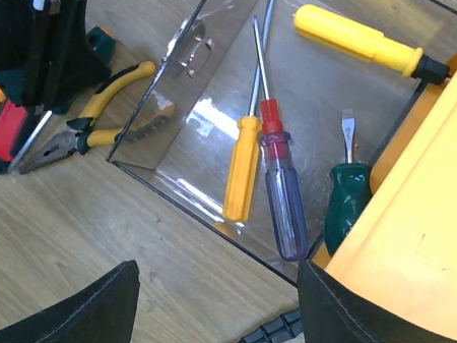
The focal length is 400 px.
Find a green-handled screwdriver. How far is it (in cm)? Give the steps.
Pixel: (350, 195)
Endpoints: (332, 180), (369, 184)
Span in pixels = √((369 − 332)² + (184 − 180)²) = 37 px
True span ≈ 2.1 cm
Distance from the camera = focal length × true span ÷ span in pixels = 400 × 2.1 ÷ 37 = 22.7 cm
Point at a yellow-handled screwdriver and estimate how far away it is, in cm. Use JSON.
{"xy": [319, 24], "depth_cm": 24.7}
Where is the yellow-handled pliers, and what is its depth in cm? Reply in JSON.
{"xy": [80, 136], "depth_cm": 35.8}
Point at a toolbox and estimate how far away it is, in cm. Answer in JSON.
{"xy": [200, 89], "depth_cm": 34.3}
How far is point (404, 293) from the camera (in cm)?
19.6
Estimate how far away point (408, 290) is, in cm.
19.5
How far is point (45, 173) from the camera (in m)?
0.379
